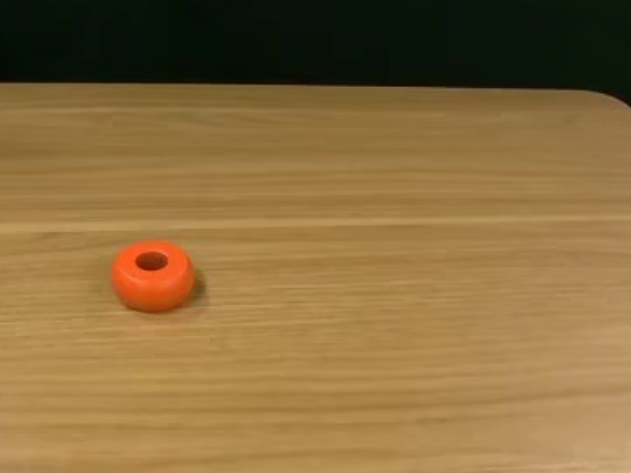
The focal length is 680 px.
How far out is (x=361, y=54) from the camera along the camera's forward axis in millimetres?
756

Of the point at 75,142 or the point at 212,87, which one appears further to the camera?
the point at 212,87

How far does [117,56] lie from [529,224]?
1.486 feet

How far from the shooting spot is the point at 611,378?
351 millimetres

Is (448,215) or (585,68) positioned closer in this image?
(448,215)

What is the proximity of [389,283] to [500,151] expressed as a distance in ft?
0.723

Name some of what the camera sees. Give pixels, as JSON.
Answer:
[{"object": "orange ring", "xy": [155, 293]}]

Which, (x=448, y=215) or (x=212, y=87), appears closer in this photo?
(x=448, y=215)

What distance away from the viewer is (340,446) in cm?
28.7

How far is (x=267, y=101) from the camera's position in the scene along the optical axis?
59.2cm

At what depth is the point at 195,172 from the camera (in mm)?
470

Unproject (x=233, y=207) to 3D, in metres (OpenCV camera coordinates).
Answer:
(-0.054, -0.019, 0.438)

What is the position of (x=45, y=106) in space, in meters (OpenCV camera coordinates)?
(-0.218, -0.107, 0.529)

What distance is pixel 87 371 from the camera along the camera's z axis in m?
0.298

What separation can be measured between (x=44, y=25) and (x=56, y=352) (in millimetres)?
474

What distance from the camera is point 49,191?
42.5 centimetres

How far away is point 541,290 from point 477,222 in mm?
72

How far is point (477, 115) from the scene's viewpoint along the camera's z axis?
0.619 meters
